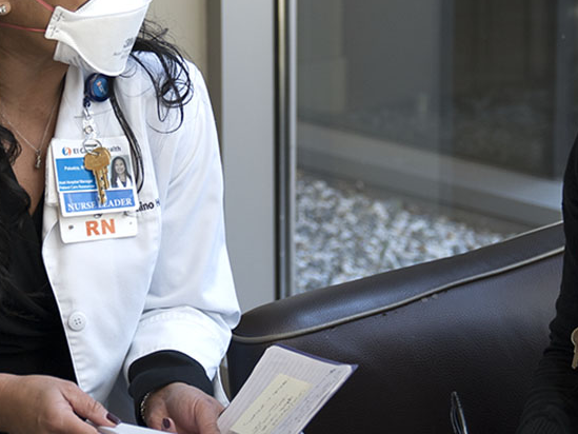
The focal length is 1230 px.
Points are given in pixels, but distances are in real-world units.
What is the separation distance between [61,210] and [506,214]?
2.22 metres

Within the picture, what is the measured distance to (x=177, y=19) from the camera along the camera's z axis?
10.0ft

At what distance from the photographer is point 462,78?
147 inches

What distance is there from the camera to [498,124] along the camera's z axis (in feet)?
12.4

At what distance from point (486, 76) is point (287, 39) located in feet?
2.64

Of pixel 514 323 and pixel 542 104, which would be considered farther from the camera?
pixel 542 104

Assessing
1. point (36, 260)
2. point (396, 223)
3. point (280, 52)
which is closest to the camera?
point (36, 260)

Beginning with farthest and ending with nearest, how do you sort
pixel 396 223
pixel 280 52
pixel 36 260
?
pixel 396 223 > pixel 280 52 > pixel 36 260

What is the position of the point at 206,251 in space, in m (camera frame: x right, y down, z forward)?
(-0.13, 0.05, 1.95)

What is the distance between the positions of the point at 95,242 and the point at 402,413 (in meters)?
0.55

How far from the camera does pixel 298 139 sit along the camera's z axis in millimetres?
3560

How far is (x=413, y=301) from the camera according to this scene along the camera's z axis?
2.01m

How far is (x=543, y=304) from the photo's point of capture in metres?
2.09

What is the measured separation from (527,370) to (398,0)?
1.79 m

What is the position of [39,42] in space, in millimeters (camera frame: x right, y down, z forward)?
(-383, -268, 1885)

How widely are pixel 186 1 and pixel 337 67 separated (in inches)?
27.3

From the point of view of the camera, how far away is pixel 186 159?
1.94 meters

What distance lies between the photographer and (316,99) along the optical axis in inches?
141

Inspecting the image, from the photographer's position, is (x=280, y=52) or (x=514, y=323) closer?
(x=514, y=323)

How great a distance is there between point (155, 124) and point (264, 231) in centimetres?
139

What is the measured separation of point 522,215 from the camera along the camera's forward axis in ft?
12.4

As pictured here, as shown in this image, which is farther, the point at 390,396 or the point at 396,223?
the point at 396,223

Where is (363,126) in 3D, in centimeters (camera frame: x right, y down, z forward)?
(23, -27, 371)
